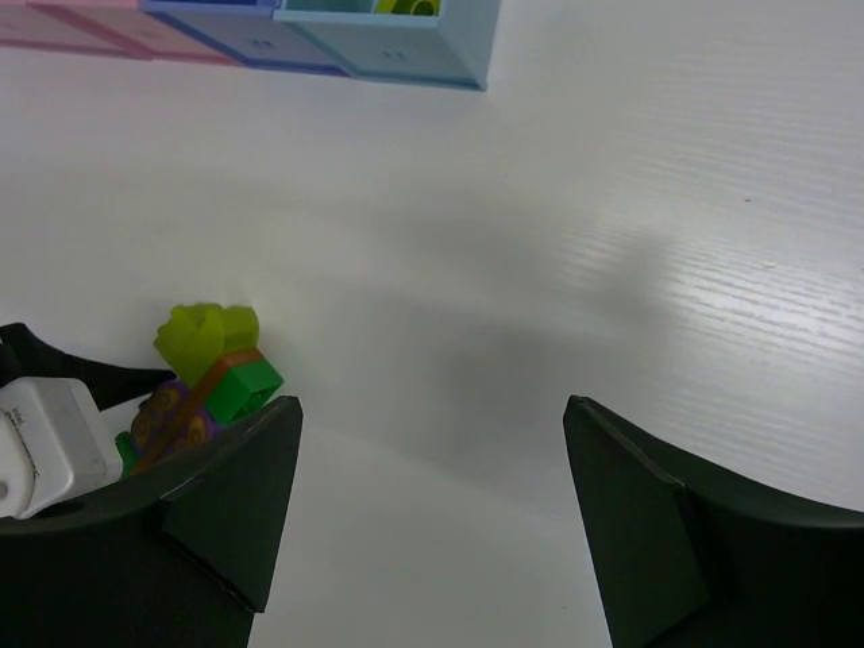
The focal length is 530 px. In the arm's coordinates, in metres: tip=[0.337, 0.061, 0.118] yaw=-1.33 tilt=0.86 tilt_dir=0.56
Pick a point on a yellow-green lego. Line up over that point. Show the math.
Yellow-green lego: at (199, 331)
Where the gripper would land: (521, 361)
Error right in the picture: about -0.180 m
Error up in the picture: about 0.014 m
Picture right, in the arm's axes = (cos(yaw), sin(yaw)) = (cos(-1.33), sin(-1.33)) = (0.238, -0.971)
Picture up, in the arm's axes = (-sin(yaw), cos(yaw)) = (0.971, 0.238)
Move = error right * picture right + error up * picture up = -0.180 * (0.238, -0.971) + 0.014 * (0.971, 0.238) = (-0.029, 0.178) m
Goal = tip + move = (0.337, 0.061) + (-0.029, 0.178) = (0.308, 0.239) m
Length of the move = sqrt((-0.029)^2 + 0.178^2) = 0.180 m
Lined up to begin with (within 0.02 m)? 0.180 >= 0.02, so no
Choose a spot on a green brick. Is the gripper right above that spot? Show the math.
Green brick: at (247, 385)
Where the gripper would land: (521, 361)
Error right in the picture: about -0.149 m
Error up in the picture: about -0.016 m
Picture right, in the arm's axes = (cos(yaw), sin(yaw)) = (cos(-1.33), sin(-1.33)) = (0.238, -0.971)
Picture up, in the arm's axes = (-sin(yaw), cos(yaw)) = (0.971, 0.238)
Move = error right * picture right + error up * picture up = -0.149 * (0.238, -0.971) + (-0.016) * (0.971, 0.238) = (-0.051, 0.141) m
Goal = tip + move = (0.337, 0.061) + (-0.051, 0.141) = (0.286, 0.202) m
Length of the move = sqrt((-0.051)^2 + 0.141^2) = 0.150 m
Lined up (within 0.02 m)? 0.150 >= 0.02, so no
